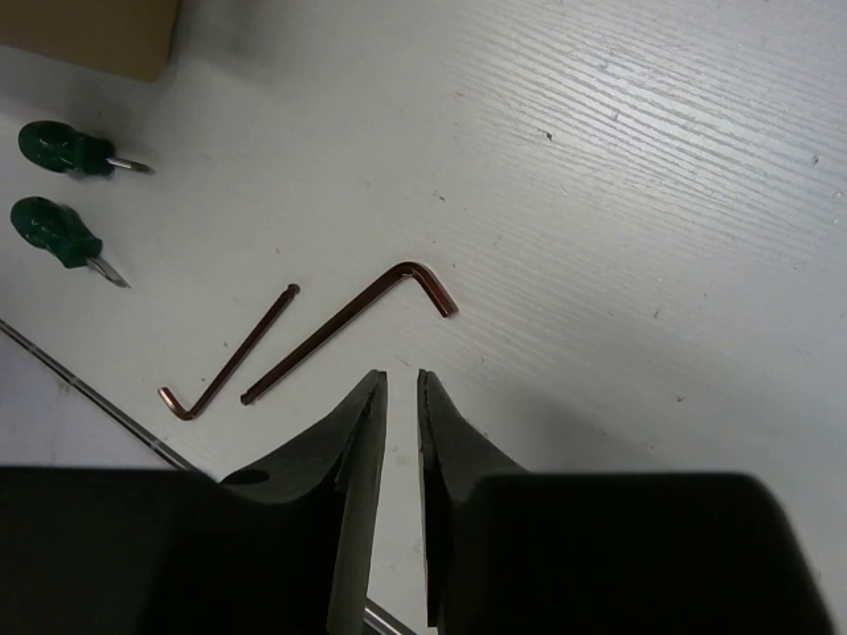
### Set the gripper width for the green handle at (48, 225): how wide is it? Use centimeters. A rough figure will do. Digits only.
4

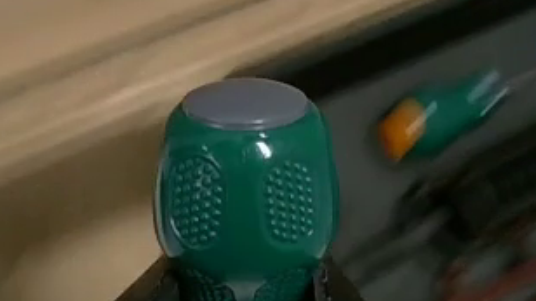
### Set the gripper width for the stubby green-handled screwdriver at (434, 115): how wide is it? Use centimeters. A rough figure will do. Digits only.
3

